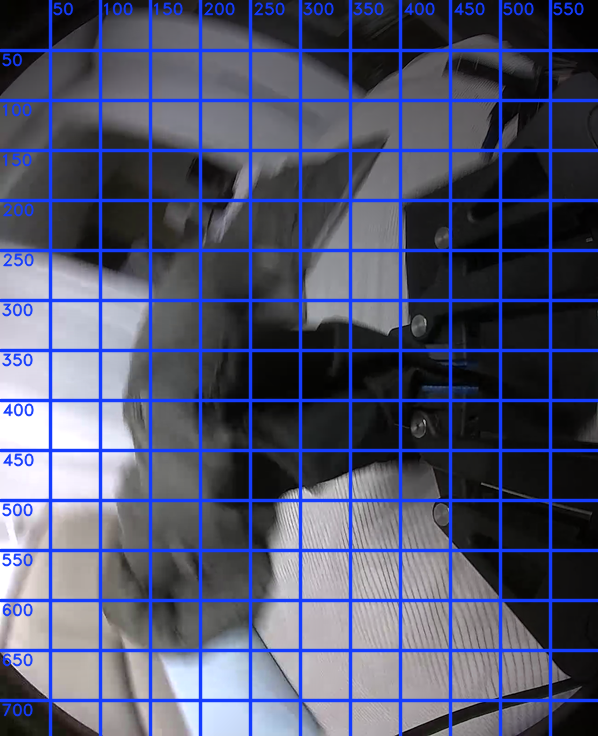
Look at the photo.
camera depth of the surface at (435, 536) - 25.6 centimeters
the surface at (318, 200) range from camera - 73.5 centimeters
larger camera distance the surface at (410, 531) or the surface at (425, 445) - the surface at (410, 531)
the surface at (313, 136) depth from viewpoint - 153.9 centimeters
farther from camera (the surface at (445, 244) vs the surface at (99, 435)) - the surface at (99, 435)
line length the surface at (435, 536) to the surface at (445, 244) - 31.8 centimeters
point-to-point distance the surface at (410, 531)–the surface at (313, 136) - 230.9 centimeters
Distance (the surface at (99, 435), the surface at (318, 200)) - 171.4 centimeters
